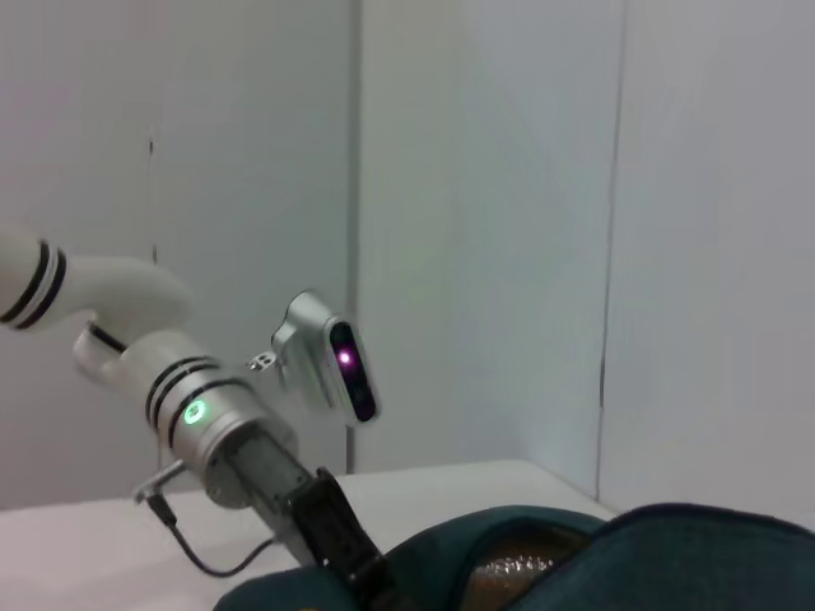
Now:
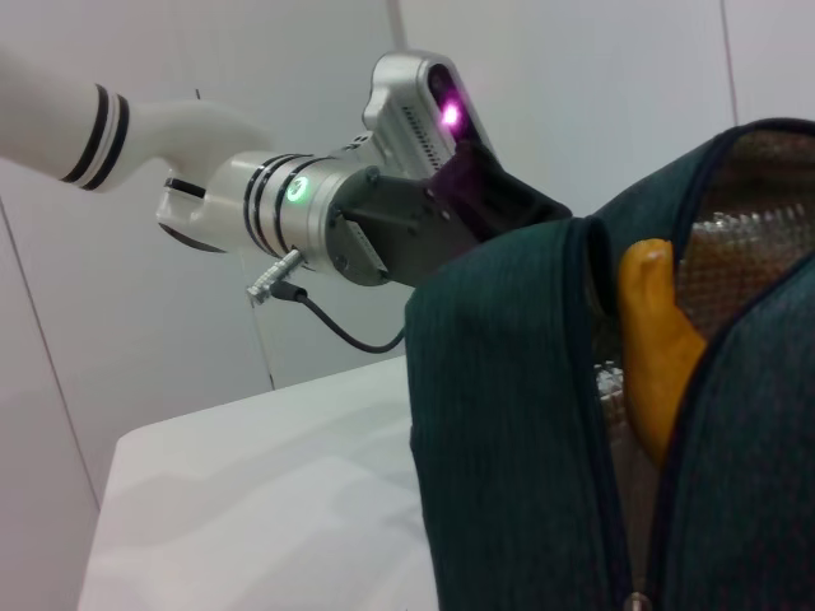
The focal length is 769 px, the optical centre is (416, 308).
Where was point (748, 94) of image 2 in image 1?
[620, 327]
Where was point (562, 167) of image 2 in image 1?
[468, 322]
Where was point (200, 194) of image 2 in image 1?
[118, 349]
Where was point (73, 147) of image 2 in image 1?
[11, 292]
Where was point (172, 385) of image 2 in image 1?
[57, 425]
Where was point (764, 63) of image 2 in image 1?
[636, 307]
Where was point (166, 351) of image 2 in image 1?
[59, 391]
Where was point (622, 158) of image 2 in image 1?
[517, 336]
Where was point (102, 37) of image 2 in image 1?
[75, 83]
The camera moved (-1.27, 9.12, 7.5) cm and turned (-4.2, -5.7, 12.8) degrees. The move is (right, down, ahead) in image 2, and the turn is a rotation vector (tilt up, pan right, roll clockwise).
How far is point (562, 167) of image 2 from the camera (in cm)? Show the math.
Same point in image 1: (468, 322)
Lens distortion: small
With the camera's turn undone = (468, 322) rotated by (4.2, 5.7, -12.8) degrees = (541, 245)
Parallax in y = 245 - 167 = 78 px
Pixels from centre = 245 - 308 = -63 px
Depth = (focal length * move down - pixels from centre * move ahead) / parallax = (769 * 9.12 - (-63) * 7.5) / 78 = (7013.28 - (-472.5)) / 78 = 7485.78 / 78 = 96.0 cm
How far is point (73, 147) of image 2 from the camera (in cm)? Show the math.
Same point in image 1: (11, 292)
Lens distortion: small
With the camera's turn undone = (11, 292) rotated by (4.2, 5.7, -12.8) degrees = (104, 316)
Parallax in y = 316 - 147 = 169 px
Pixels from centre = 316 - 308 = 8 px
Depth = (focal length * move down - pixels from centre * move ahead) / parallax = (769 * 9.12 - 8 * 7.5) / 169 = (7013.28 - 60) / 169 = 6953.28 / 169 = 41.1 cm
